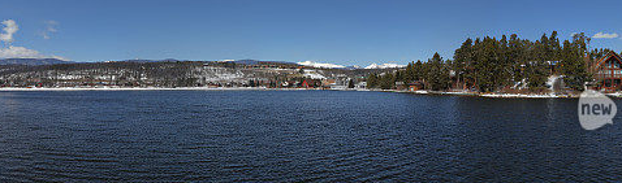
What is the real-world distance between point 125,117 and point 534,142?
4744 centimetres

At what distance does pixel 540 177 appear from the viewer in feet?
65.6

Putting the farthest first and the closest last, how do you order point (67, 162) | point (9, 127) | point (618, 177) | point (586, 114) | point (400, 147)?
point (586, 114)
point (9, 127)
point (400, 147)
point (67, 162)
point (618, 177)

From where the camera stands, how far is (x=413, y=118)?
5310 centimetres

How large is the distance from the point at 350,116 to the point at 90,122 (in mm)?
30767

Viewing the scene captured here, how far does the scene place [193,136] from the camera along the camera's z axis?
116 ft

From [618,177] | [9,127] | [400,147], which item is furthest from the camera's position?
[9,127]

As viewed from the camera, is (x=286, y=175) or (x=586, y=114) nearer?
(x=286, y=175)

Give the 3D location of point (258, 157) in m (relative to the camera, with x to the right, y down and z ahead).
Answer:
(-3.02, 3.94, 25.78)

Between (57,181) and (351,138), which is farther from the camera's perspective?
(351,138)

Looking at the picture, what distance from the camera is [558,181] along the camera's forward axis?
1917 cm

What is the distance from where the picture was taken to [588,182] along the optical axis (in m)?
18.9

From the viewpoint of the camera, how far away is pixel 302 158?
82.4 ft

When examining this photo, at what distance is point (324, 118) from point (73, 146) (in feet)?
97.0

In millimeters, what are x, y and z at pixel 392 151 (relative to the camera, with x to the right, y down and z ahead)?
(5387, 3931, 27883)

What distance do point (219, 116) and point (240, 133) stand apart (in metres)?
21.3

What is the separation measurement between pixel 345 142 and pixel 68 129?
88.0ft

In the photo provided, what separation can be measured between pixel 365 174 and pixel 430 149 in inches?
362

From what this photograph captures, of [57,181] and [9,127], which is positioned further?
[9,127]

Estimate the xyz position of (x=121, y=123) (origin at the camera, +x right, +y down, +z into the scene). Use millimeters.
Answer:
(-19765, 3514, 47535)

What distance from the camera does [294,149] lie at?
28.5 metres

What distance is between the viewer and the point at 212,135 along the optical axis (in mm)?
36361

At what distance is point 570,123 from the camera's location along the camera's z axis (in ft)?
146
